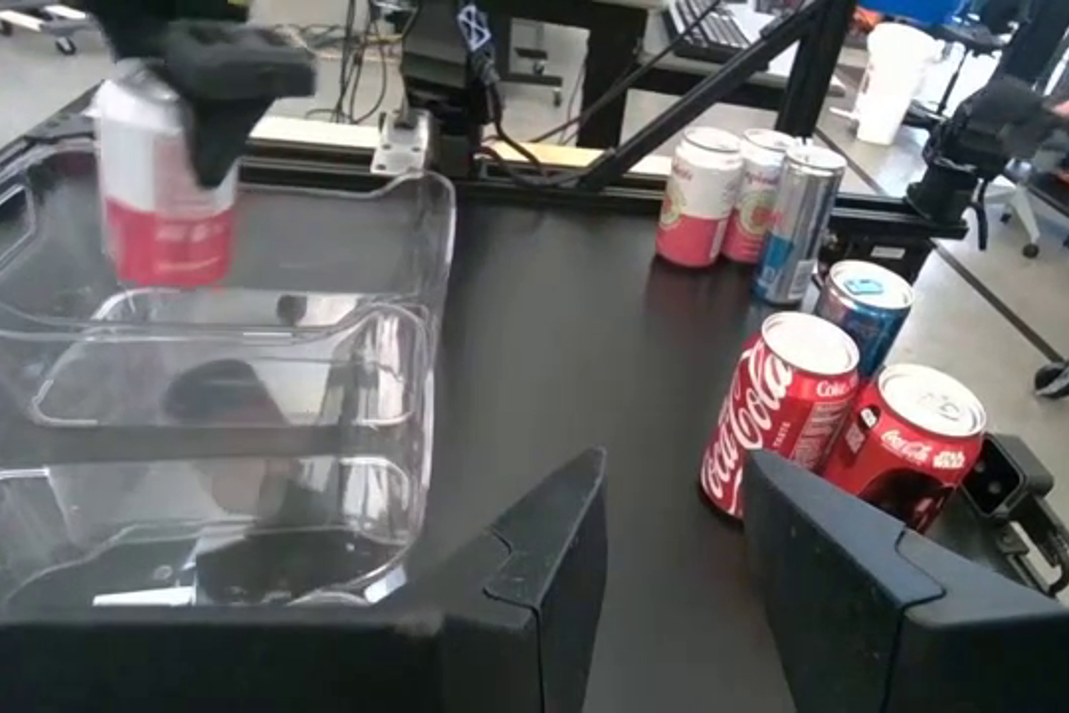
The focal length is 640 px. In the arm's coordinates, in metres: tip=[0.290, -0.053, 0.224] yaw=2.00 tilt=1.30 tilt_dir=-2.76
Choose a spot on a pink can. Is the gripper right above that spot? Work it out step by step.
Pink can: pixel (167, 177)
Where the gripper would land: below the picture
Error right in the picture ≈ -0.250 m
Error up in the picture ≈ 0.259 m
Picture right, in the arm's axes = (cos(yaw), sin(yaw)) = (cos(2.00), sin(2.00)) = (-0.416, 0.909)
Picture up, in the arm's axes = (-sin(yaw), cos(yaw)) = (-0.909, -0.416)
Move = error right × picture right + error up × picture up = -0.250 × (-0.416, 0.909) + 0.259 × (-0.909, -0.416) = (-0.131, -0.335) m
New position = tip + move = (0.290, -0.053) + (-0.131, -0.335) = (0.159, -0.388) m
Length of the move = √((-0.131)² + (-0.335)²) = 0.360 m
Lined up (within 0.02 m)? 0.360 ≥ 0.02, so no
